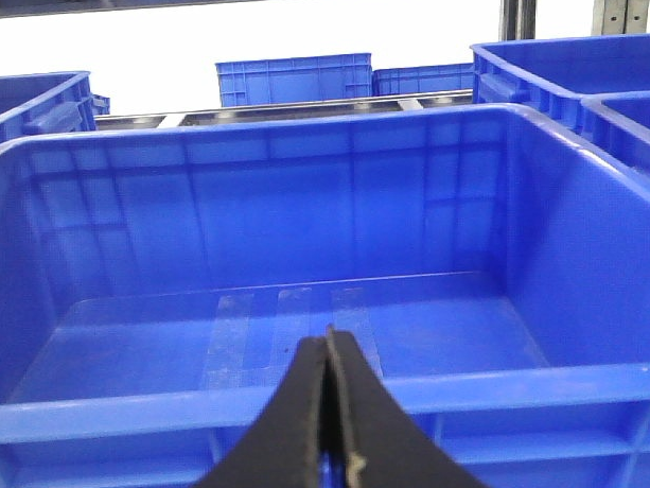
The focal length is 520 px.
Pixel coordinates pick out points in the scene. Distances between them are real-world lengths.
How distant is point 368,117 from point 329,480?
354mm

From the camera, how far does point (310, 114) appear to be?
3.438 feet

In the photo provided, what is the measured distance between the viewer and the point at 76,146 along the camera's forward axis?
0.423m

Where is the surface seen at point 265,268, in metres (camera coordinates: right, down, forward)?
(-0.055, 0.023, 0.481)

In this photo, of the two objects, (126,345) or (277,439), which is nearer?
(277,439)

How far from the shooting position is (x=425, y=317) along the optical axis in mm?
435

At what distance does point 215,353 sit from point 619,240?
292 mm

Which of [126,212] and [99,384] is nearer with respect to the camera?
[99,384]

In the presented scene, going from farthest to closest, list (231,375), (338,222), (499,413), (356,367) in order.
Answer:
(338,222), (231,375), (499,413), (356,367)

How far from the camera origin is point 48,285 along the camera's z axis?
0.448 meters

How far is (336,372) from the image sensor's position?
0.095 metres

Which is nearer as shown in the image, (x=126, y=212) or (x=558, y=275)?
(x=558, y=275)

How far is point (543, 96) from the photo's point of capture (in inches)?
19.21

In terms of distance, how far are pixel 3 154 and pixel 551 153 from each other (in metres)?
0.403

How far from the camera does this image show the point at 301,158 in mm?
433

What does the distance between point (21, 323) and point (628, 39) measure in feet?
2.567

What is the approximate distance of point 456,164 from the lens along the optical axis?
0.442 meters

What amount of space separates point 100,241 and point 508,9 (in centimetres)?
157.6

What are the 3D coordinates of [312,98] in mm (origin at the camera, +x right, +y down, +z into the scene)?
(-34, -384, 1363)

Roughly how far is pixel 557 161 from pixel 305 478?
0.338 m

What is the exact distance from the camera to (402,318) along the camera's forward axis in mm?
436

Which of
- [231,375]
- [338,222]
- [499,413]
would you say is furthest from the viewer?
[338,222]

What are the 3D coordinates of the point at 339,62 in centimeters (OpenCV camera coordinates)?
(3.8, -46.8, 133.1)
